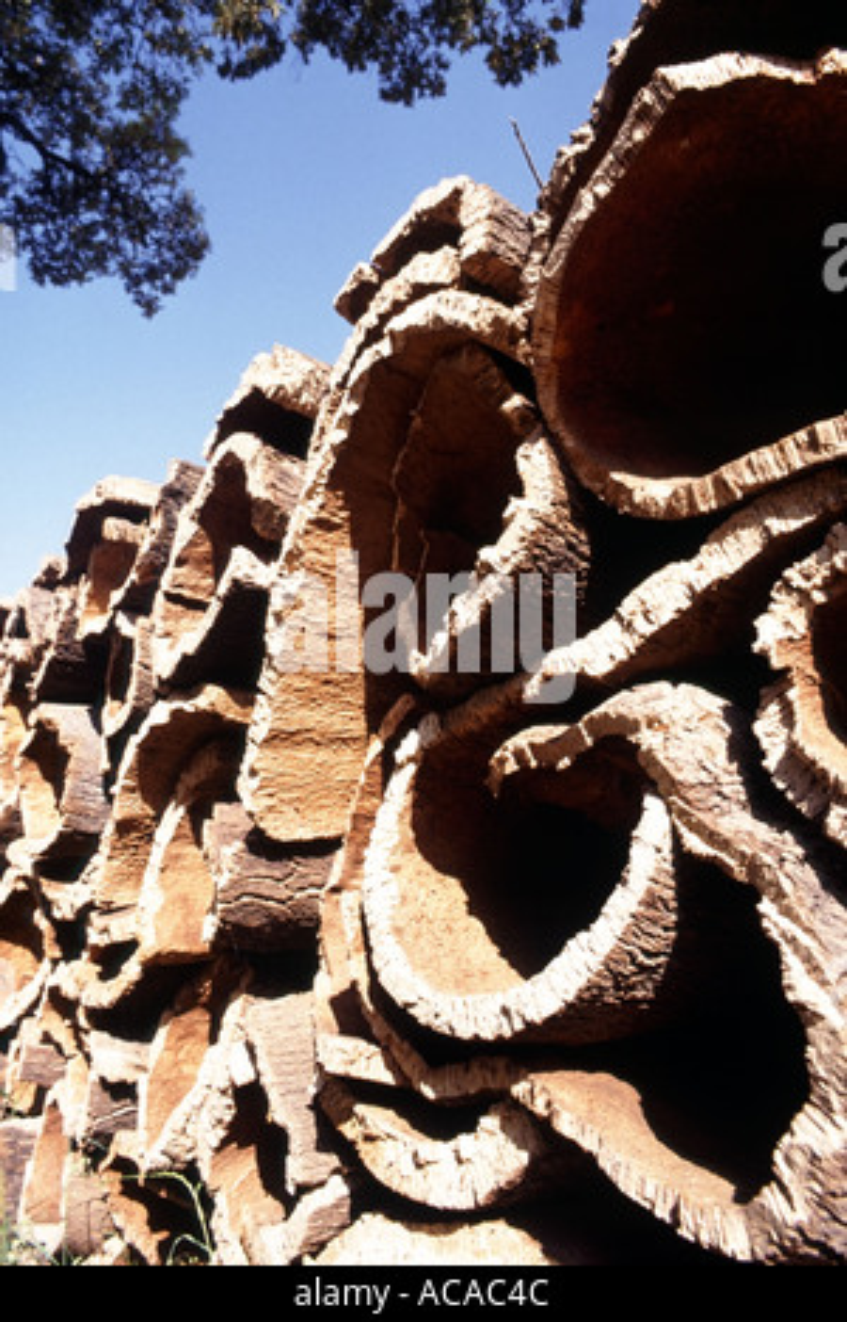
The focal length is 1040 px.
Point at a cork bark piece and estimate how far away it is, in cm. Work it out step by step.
Pixel: (343, 569)
Opposite edges: (269, 834), (427, 298)
Span in the image = √((427 − 269)² + (834 − 298)²) = 559 px
Actual span ≈ 55.0 cm
Depth = focal length × actual span / span in the image = 1040 × 55.0 / 559 = 102.3 cm
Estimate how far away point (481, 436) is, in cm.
94.1
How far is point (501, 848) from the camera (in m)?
0.929
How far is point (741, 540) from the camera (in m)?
0.657
